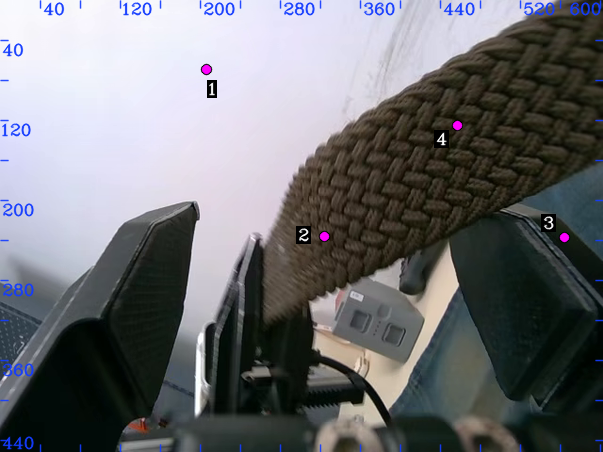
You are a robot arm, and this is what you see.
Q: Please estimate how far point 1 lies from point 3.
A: 28.5 in
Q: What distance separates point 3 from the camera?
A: 2.6 in
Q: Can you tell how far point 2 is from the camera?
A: 3.2 in
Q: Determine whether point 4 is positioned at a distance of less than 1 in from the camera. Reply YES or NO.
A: NO
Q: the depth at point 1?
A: 27.2 in
